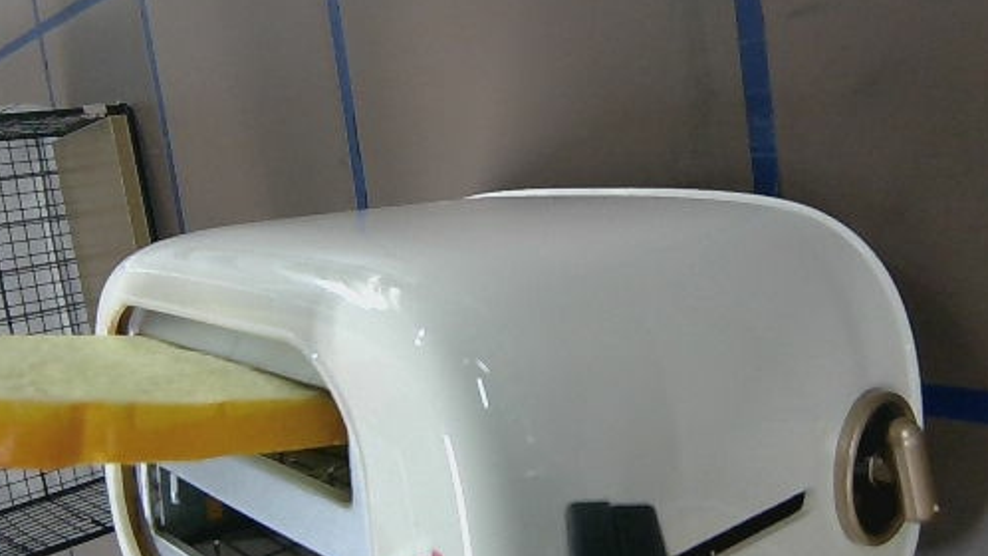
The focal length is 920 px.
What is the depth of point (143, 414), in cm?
19.5
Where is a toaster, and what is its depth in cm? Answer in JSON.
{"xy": [695, 356], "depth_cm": 20.2}
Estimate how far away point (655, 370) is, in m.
0.194
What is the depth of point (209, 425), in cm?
20.2
